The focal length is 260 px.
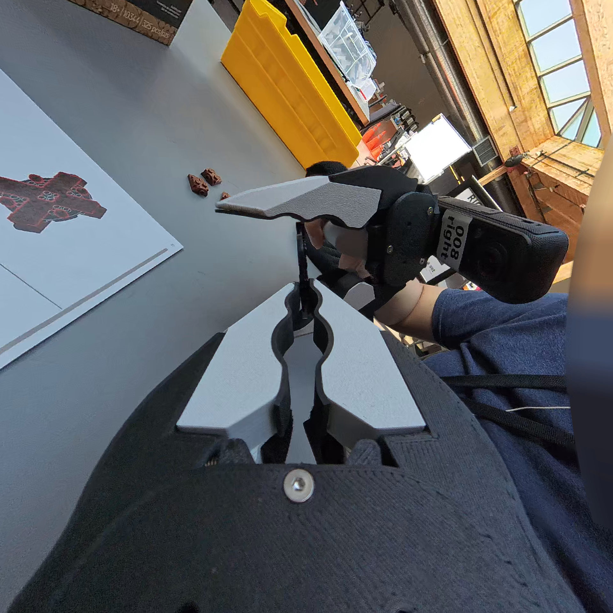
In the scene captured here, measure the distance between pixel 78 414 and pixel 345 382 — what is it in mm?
133

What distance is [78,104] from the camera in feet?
0.646

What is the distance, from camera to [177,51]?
0.346m

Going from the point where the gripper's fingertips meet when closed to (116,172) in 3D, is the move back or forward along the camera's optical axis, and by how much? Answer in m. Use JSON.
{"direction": "forward", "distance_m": 0.044}

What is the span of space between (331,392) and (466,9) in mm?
7996

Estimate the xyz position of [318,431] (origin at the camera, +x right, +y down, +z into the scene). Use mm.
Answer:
(10, 107, 221)

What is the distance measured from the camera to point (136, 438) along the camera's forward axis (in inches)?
2.45

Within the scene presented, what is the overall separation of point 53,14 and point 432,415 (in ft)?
1.306

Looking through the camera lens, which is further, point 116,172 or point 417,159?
point 417,159

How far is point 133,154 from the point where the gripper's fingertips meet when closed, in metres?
0.195

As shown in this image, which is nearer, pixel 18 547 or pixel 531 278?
pixel 18 547

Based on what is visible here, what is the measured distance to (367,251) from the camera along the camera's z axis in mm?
206

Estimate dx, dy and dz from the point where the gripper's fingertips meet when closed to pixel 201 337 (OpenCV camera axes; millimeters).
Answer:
(-77, 37, 37)

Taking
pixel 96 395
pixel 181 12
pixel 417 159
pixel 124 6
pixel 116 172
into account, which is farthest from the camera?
pixel 417 159

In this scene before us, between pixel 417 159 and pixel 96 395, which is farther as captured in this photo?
pixel 417 159

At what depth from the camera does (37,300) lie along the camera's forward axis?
0.426 feet

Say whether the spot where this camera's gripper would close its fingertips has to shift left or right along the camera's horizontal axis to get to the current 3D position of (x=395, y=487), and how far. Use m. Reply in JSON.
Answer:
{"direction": "right", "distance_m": 0.018}

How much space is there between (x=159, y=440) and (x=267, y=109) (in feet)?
1.863

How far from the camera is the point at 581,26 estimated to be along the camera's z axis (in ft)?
9.092

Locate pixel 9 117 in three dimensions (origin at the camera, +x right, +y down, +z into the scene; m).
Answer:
(-0.181, -0.115, 0.157)

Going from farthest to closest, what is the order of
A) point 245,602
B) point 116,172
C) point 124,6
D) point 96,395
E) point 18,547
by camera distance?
1. point 124,6
2. point 116,172
3. point 96,395
4. point 18,547
5. point 245,602

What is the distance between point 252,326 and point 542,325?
35.5 centimetres

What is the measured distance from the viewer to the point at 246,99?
457 millimetres

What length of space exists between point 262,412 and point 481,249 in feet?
0.542

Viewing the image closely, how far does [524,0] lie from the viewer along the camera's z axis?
4.638m

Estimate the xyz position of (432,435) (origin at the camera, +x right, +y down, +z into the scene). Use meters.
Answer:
(0.031, 0.031, 0.062)

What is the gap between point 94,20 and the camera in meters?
0.252
